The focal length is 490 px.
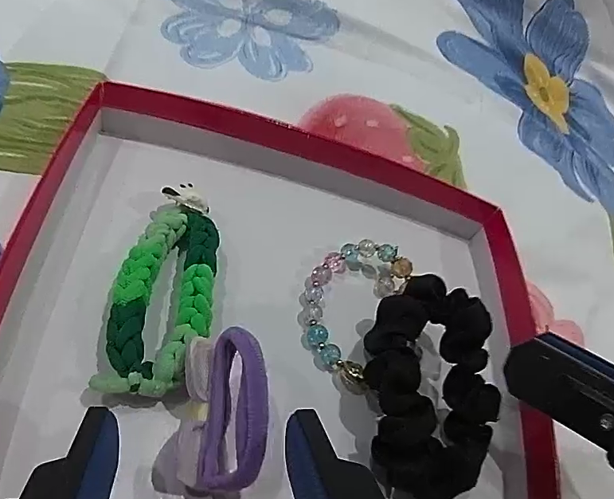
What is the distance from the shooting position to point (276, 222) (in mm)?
212

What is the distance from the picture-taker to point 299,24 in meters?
0.29

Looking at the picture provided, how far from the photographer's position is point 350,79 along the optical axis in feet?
0.95

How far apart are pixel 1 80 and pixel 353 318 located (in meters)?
0.19

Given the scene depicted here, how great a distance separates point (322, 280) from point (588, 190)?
0.31 meters

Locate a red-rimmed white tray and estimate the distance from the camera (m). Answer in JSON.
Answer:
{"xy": [33, 250], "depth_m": 0.148}

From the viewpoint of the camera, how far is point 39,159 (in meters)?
0.17

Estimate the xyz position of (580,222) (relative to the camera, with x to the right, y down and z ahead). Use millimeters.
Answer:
(209, -24, 332)

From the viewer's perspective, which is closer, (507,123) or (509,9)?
(507,123)

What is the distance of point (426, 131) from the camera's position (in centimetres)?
28.5

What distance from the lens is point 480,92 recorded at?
1.152 feet

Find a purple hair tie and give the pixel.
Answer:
(234,410)

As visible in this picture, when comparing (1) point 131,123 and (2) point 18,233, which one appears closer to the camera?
(2) point 18,233

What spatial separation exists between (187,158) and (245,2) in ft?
0.44

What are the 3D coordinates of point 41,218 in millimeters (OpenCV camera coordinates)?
(-91, -13, 153)

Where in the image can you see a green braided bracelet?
(163,298)

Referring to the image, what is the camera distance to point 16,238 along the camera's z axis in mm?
135

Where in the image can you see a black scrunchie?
[435, 387]

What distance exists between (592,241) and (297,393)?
279mm

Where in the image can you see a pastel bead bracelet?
(314, 298)

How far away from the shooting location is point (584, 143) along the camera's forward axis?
44.0 cm
